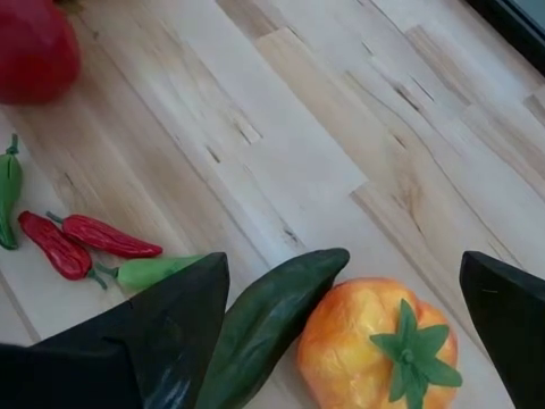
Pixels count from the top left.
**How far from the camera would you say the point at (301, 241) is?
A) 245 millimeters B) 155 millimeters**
A)

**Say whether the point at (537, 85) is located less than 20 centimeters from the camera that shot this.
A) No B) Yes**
A)

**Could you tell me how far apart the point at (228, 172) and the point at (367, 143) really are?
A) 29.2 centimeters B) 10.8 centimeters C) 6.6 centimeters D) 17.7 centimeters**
B)

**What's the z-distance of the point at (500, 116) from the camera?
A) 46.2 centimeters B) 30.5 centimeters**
B)

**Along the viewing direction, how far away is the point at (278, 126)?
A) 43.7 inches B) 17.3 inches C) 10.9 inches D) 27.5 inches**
C)

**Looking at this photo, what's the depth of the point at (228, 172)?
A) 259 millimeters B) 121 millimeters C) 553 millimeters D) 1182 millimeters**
A)

